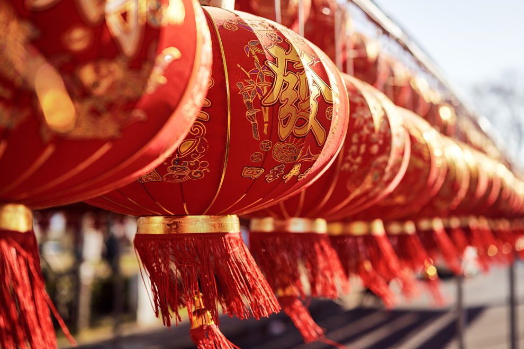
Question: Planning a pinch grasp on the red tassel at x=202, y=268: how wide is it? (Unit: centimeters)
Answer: 22.0

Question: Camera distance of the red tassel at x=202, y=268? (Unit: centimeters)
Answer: 110.3

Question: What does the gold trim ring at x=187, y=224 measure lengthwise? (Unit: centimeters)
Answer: 14.0

